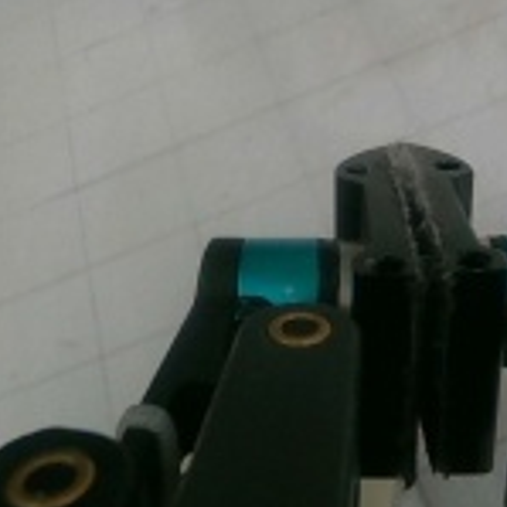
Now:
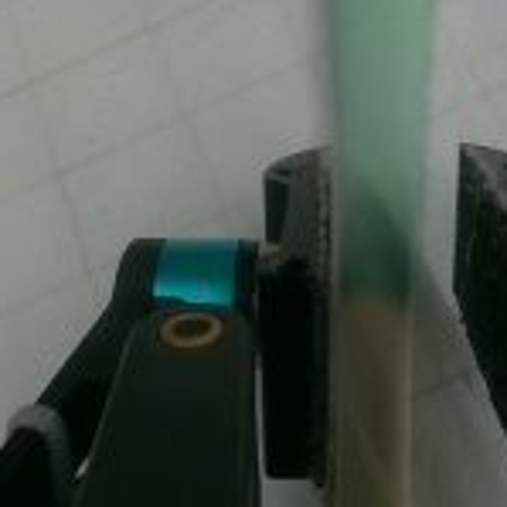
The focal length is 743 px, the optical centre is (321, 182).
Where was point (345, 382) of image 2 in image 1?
hidden
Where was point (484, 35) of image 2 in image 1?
out of view
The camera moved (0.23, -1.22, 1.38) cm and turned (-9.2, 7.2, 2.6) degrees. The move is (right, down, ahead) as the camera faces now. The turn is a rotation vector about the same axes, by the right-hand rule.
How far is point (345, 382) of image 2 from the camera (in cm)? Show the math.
In image 1: hidden, so can't triangulate
Estimated depth ≈ 9.4 cm
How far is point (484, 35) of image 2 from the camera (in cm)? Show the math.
In image 1: out of view, so can't triangulate
Estimated depth ≈ 12.8 cm
